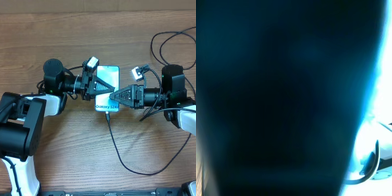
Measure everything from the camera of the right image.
**Question:** the camera and the spot at pixel column 386, row 50 less than 600 mm apart? Answer yes or no.
**Answer:** No

**Question:** Need the closer of the spot at pixel column 199, row 167 and the spot at pixel column 386, row 80 to the camera.
**Answer:** The spot at pixel column 199, row 167

**Question:** i need the depth for the spot at pixel column 387, row 92
**Answer:** 1075 mm

**Question:** I need to know if the spot at pixel column 386, row 115 is closer than 2000 mm to the camera. Answer yes or no.
**Answer:** Yes

**Question:** how far apart the spot at pixel column 386, row 50 and the spot at pixel column 387, row 92
**Answer:** 267 mm

